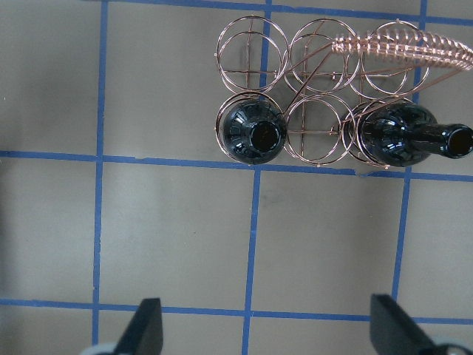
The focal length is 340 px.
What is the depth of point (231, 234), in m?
0.537
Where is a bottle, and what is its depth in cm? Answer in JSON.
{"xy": [255, 131], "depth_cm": 27.2}
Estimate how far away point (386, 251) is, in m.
0.544
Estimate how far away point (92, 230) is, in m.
0.532
